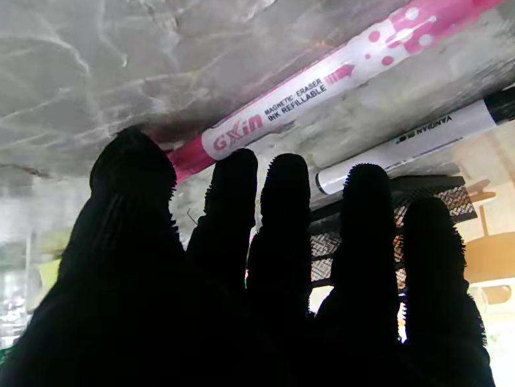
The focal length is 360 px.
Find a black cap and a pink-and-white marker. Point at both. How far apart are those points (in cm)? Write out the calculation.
Black cap: pixel (509, 103), depth ≈ 14.7 cm
Pink-and-white marker: pixel (445, 9), depth ≈ 8.0 cm
Offset in the image plane ≈ 6.0 cm
Depth offset = 14.7 − 8.0 = 6.7 cm
Distance = √(offset in the image plane² + depth offset²) = √(6.0² + 6.7²) = 9.0 cm
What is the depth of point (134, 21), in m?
0.07
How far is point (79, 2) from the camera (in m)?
0.07
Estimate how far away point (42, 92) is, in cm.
8.8
